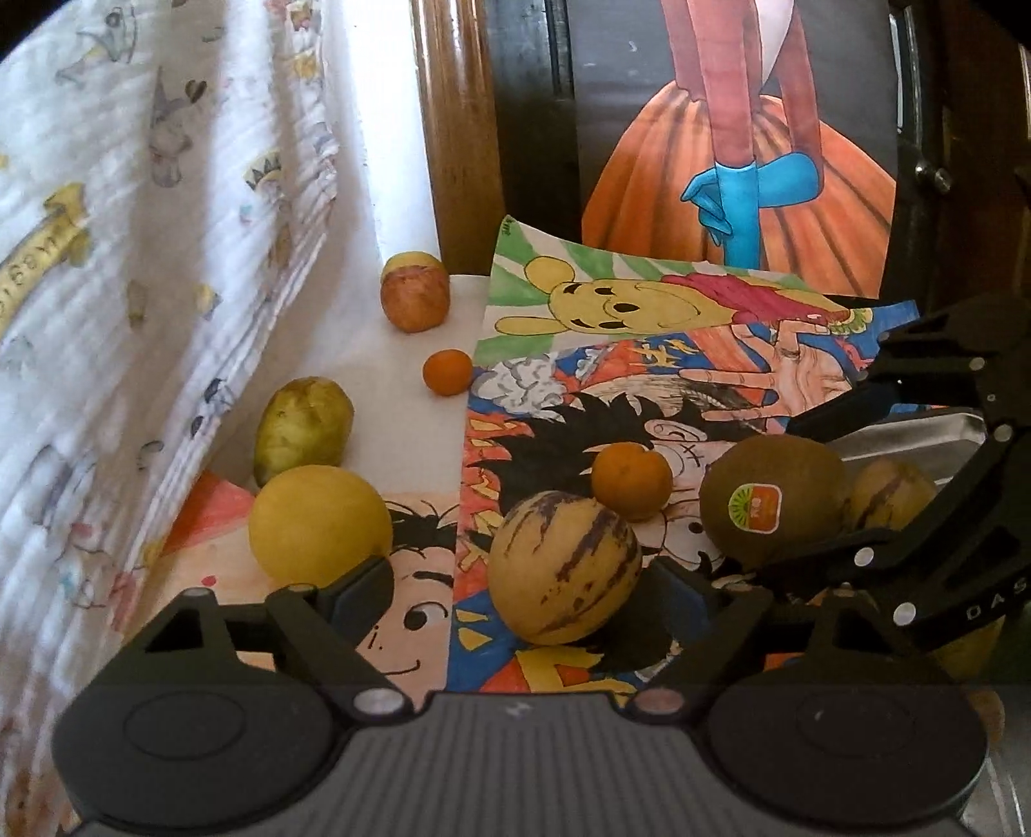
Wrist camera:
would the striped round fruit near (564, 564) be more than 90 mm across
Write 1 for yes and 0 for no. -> 0
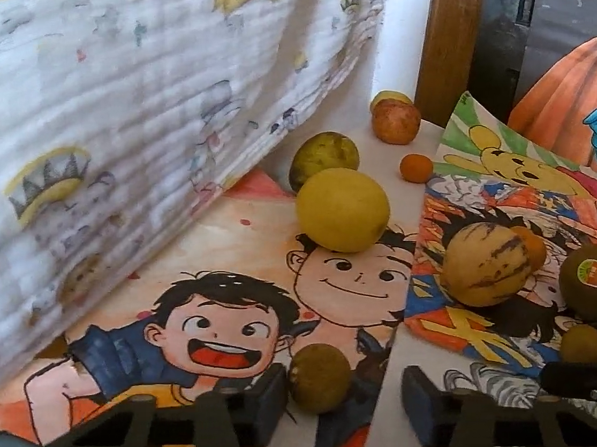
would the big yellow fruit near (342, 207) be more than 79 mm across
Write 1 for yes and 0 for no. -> 0
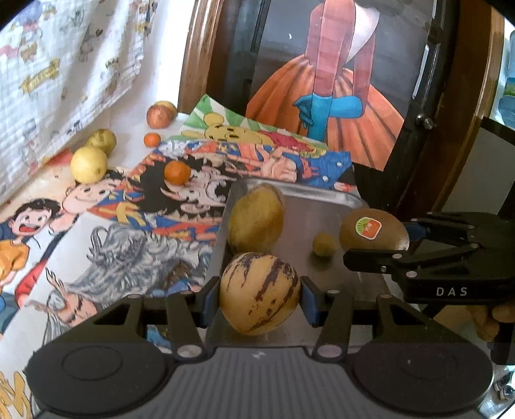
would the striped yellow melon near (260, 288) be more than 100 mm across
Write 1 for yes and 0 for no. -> 0
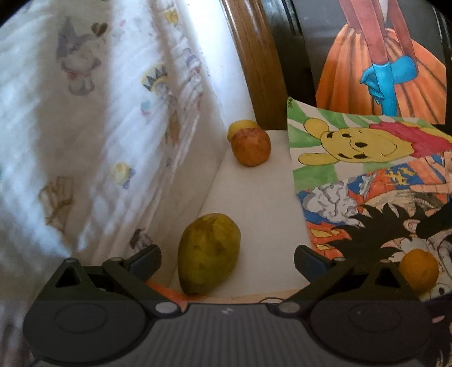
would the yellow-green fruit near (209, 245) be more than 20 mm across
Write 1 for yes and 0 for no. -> 1
